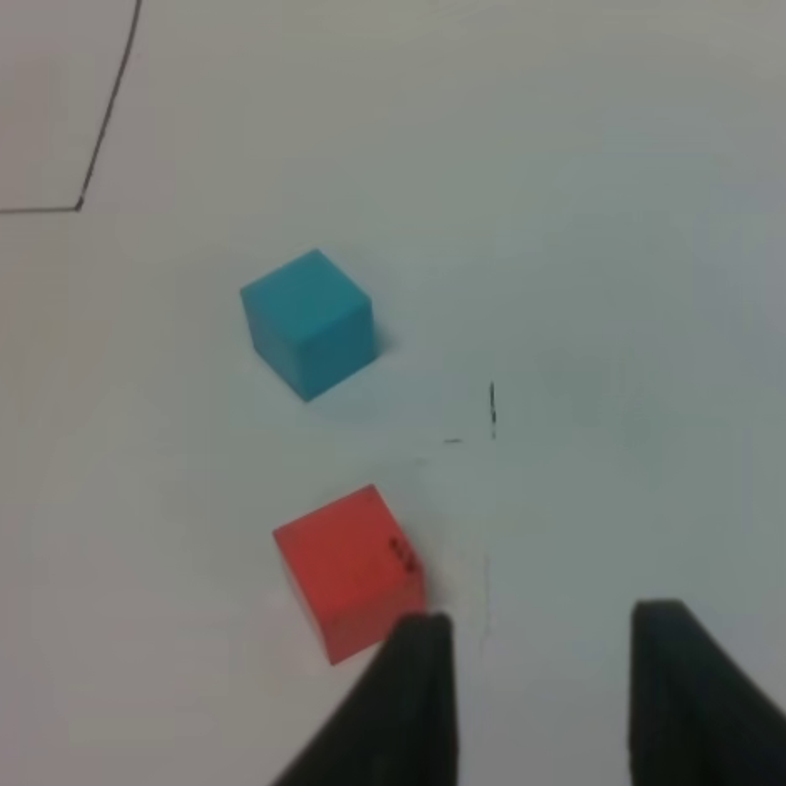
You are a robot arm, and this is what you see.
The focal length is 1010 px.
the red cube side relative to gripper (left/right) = left
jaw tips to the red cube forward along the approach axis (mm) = 204
